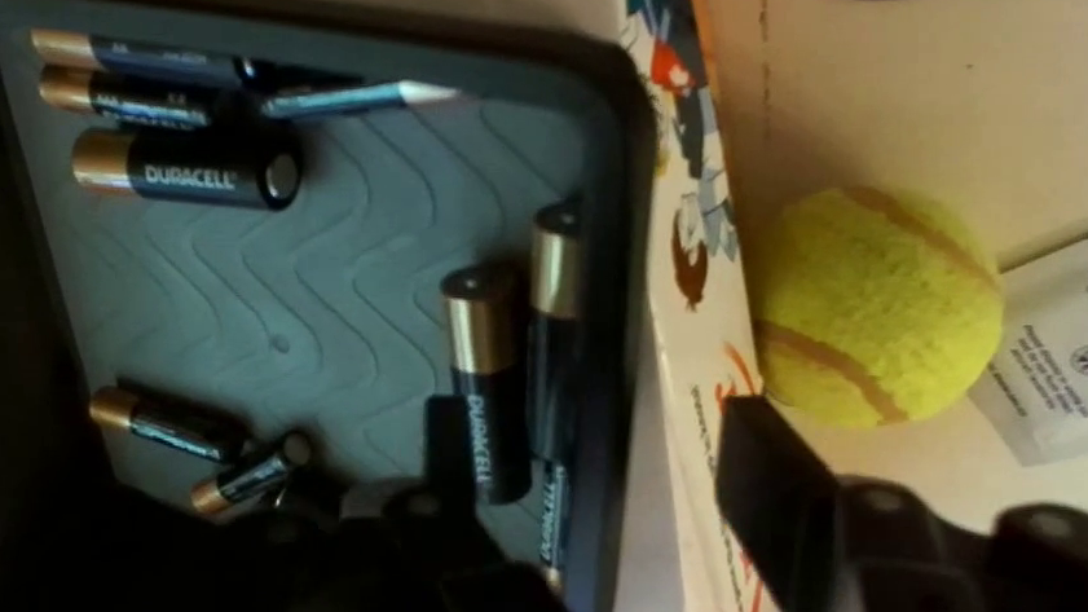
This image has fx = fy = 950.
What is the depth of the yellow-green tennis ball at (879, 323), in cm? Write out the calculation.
Actual size ≈ 5.7 cm
Edges: (860, 188), (893, 421)
Apparent size = √((893 - 860)² + (421 - 188)²) = 235 px
Distance from the camera = focal length × actual size / apparent size = 950 × 5.7 / 235 = 23.0 cm
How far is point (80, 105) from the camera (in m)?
0.186
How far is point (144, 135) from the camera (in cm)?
18.4
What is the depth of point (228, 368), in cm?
22.2
